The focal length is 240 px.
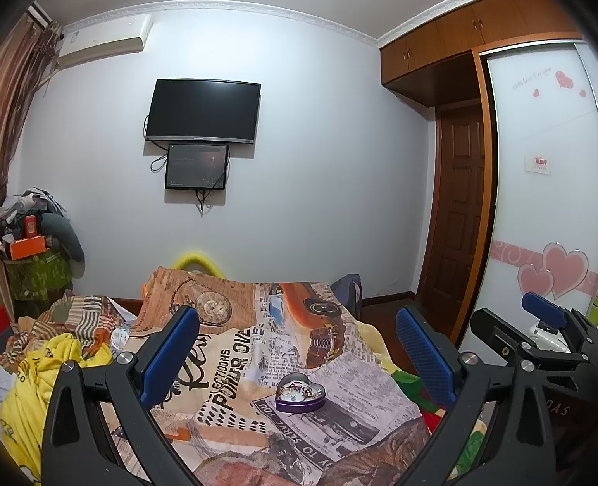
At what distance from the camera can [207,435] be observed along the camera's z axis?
0.259m

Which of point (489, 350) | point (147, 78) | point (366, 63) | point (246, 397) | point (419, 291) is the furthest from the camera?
point (419, 291)

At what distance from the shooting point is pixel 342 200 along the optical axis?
181.9 cm

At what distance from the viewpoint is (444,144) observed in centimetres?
185.1

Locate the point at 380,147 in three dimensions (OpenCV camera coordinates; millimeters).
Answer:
(697, -815, 1840)

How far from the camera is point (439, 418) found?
315mm

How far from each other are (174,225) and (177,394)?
1285 mm

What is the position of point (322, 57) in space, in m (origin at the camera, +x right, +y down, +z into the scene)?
(0.192, -1.499, 1.494)

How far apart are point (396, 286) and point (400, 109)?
1745mm

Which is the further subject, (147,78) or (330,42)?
(330,42)

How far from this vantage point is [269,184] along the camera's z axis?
160.2cm

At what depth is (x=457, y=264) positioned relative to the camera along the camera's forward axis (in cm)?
177.2

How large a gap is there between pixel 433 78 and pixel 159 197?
2.215 metres

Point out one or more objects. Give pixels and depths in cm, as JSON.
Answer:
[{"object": "TV", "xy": [202, 111], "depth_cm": 126.7}, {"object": "newspaper-print blanket", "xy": [235, 359], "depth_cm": 51.5}, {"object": "purple heart-shaped box", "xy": [300, 398], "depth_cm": 40.3}]

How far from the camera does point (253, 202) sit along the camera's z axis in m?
1.590

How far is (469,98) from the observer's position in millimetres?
1400

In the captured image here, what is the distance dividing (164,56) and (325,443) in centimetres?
211.1

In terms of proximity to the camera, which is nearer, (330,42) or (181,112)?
(181,112)
